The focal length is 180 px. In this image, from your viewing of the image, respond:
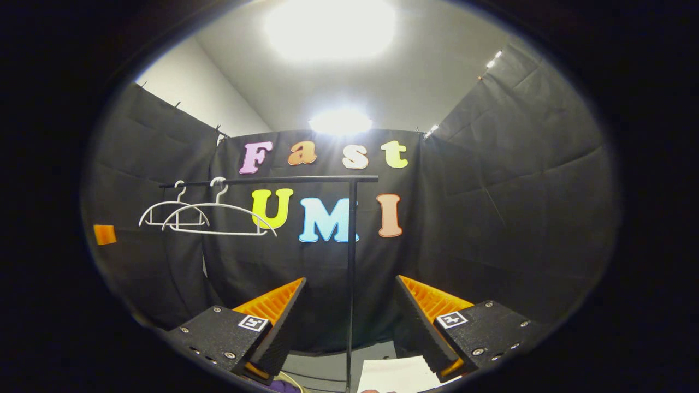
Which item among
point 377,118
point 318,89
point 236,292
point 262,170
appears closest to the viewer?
point 236,292

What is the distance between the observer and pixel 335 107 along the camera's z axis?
254.3cm

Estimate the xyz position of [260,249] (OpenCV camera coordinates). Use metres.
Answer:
(-0.587, 0.361, 1.003)

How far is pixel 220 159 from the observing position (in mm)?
1242

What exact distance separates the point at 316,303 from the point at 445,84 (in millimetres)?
3128

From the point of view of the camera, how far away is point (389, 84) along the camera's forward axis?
6.203 ft

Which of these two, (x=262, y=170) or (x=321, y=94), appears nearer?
(x=262, y=170)

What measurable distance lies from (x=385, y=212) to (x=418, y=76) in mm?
2129

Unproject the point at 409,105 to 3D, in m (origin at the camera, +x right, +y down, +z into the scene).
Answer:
(0.979, -1.772, 2.367)

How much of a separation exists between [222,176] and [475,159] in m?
1.754

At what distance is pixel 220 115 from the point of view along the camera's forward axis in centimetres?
145.4

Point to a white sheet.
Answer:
(398, 374)

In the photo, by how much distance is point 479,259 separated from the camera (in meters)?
0.539

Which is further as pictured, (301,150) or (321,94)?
(321,94)

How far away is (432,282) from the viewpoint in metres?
0.895

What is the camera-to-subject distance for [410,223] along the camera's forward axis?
112.6cm

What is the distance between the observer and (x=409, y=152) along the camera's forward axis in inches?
51.31

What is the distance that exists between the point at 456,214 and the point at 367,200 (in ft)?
1.897
